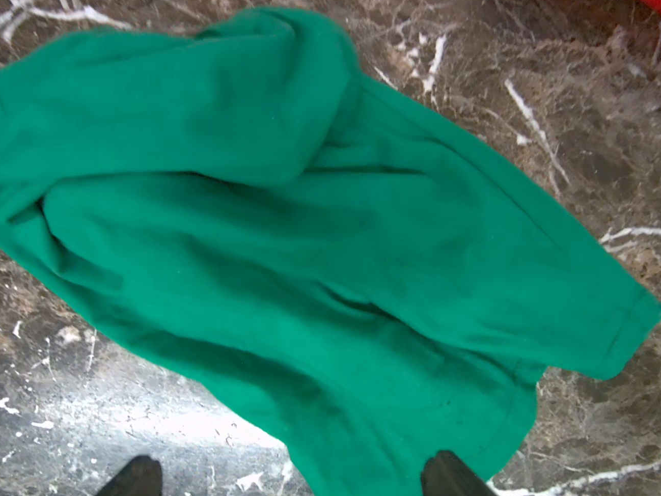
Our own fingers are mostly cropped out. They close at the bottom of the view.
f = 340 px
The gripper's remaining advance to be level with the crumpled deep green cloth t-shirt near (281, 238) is 6in.
